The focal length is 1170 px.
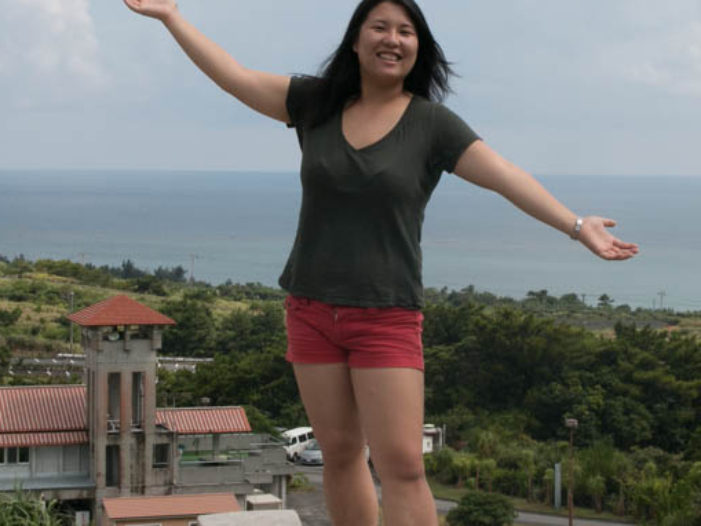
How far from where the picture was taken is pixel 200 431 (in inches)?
756

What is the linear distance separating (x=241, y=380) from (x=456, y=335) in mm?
8123

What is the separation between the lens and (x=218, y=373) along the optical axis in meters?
28.6

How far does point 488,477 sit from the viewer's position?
78.2ft

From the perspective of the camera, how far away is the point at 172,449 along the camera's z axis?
18.3m

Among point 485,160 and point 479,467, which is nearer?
point 485,160

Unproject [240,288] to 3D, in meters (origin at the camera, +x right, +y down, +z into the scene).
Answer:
(-5.49, 1.26, 58.50)

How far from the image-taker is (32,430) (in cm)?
1780

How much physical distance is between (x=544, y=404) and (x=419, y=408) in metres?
28.2

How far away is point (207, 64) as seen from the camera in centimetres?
316

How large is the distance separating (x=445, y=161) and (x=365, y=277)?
0.37m

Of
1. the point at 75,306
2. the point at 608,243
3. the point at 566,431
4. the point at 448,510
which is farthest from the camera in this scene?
the point at 75,306

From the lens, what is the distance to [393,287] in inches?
113

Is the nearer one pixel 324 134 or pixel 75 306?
pixel 324 134

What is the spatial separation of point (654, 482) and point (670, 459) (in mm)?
6158

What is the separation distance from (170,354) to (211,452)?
58.8 ft

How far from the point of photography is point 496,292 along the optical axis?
80.0 meters

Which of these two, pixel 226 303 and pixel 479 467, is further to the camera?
pixel 226 303

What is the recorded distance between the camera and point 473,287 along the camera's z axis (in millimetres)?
77530

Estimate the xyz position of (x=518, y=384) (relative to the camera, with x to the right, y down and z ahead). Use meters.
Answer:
(4.62, 3.34, 32.13)

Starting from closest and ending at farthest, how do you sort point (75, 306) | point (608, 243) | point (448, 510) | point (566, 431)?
point (608, 243), point (448, 510), point (566, 431), point (75, 306)

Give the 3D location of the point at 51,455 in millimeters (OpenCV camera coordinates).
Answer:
(-4524, 2902, 17974)

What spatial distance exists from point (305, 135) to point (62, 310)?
136 feet
